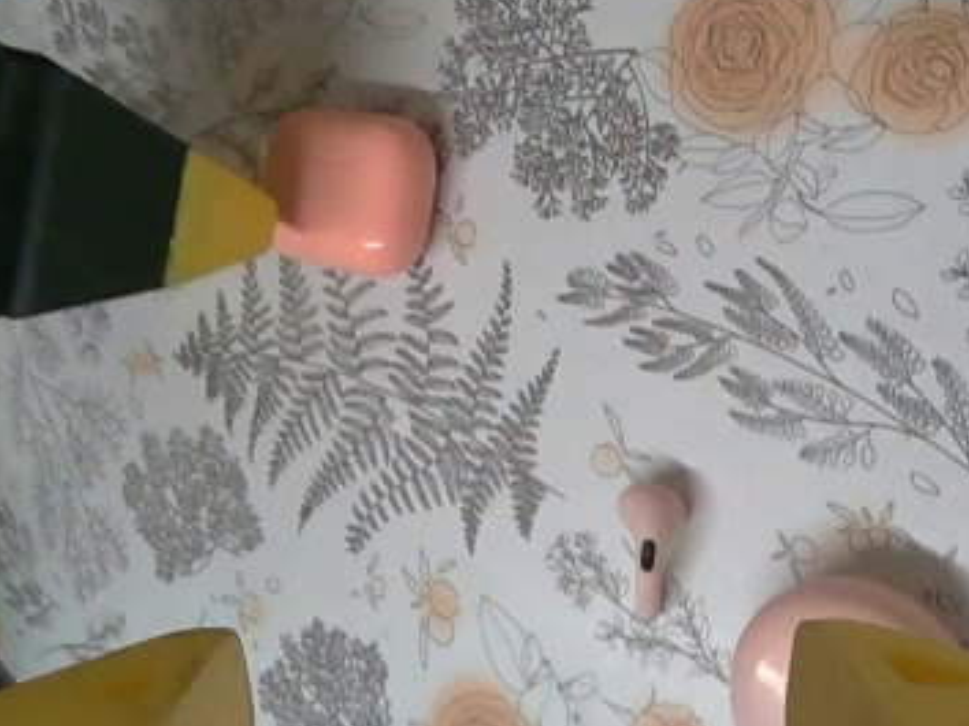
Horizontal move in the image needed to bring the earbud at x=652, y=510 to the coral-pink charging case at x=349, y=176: left.
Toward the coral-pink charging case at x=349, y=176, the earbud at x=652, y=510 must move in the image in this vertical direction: up.
